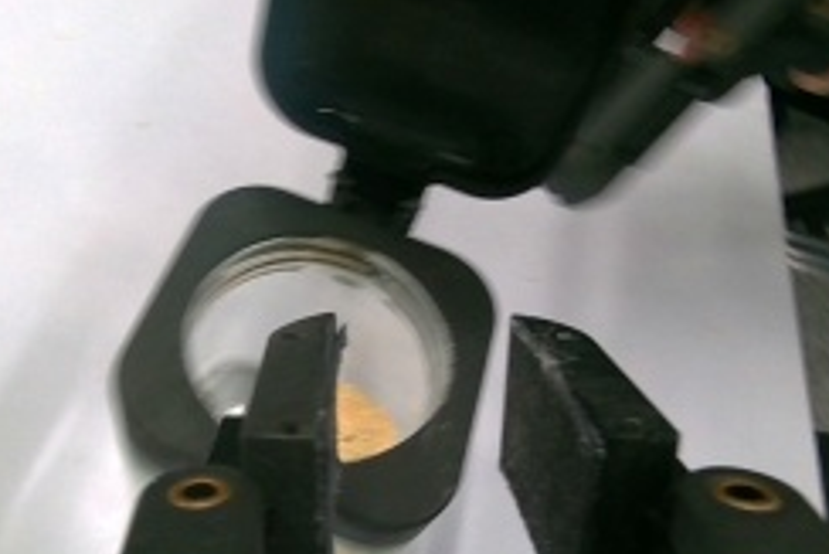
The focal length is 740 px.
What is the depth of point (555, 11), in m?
0.142
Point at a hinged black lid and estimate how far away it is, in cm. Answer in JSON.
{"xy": [436, 56], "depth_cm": 15.5}
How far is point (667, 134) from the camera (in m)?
0.179
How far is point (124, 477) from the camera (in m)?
0.219
